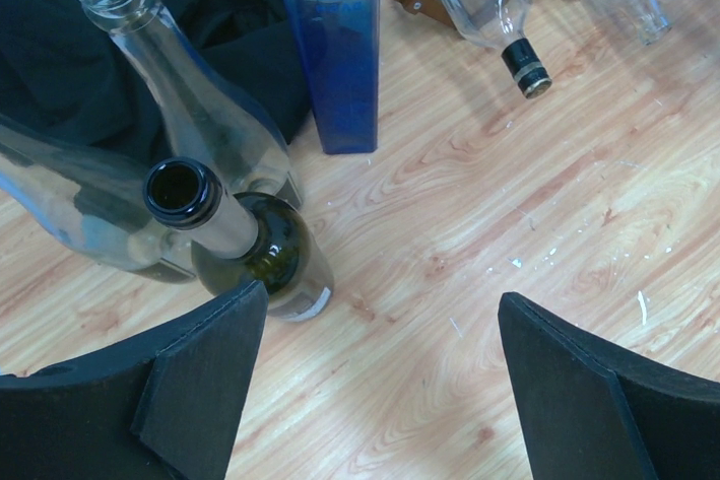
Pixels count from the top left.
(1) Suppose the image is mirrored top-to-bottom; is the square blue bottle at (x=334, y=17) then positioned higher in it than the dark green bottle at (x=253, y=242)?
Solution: No.
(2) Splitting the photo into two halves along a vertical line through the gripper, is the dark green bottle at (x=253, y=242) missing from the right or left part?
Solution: Right.
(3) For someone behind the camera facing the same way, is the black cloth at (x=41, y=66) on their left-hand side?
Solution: Yes.
